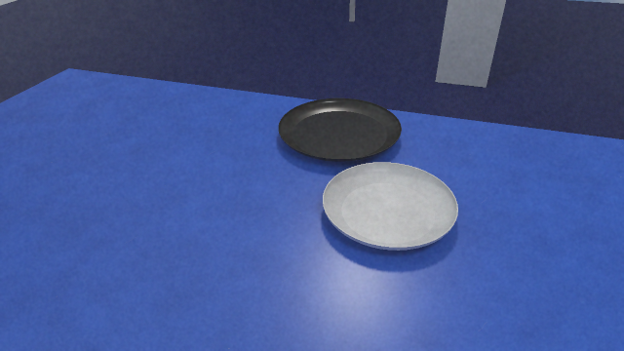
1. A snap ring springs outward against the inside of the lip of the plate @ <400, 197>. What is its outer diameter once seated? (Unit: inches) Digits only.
8.0
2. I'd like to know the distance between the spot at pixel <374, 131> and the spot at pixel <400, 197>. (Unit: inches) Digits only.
8.4
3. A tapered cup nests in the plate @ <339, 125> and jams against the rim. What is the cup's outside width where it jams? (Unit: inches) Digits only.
9.6
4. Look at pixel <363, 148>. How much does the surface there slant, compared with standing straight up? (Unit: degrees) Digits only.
90
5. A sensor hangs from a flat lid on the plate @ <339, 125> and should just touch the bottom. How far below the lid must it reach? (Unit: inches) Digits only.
0.7
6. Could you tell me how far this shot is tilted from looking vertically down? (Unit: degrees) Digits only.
54
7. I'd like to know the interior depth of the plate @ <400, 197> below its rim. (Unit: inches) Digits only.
0.9
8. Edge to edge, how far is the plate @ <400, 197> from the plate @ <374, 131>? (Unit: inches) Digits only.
0.9
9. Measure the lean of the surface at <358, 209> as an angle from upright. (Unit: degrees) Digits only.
90
